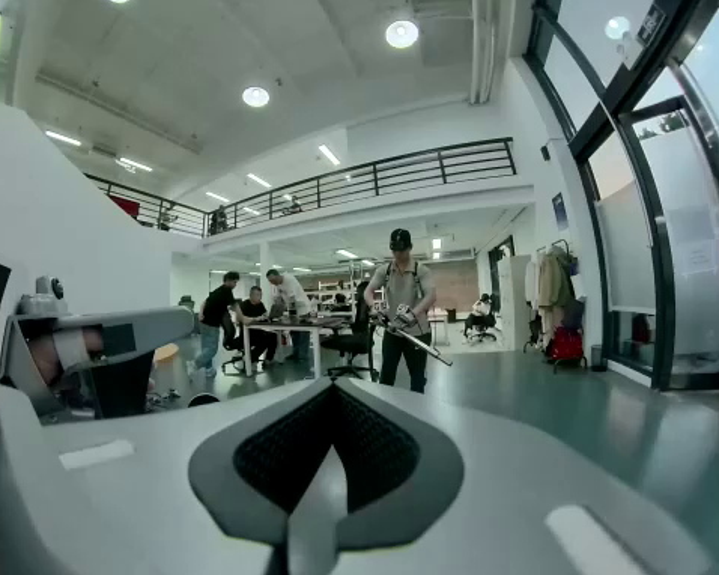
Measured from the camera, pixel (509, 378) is 2.20 metres away.
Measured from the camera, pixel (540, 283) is 2.29 metres away.
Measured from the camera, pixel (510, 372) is 2.36 metres away.
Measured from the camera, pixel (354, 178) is 4.06 metres away.
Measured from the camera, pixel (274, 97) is 3.73 metres away.
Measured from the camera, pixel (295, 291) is 3.31 metres away.
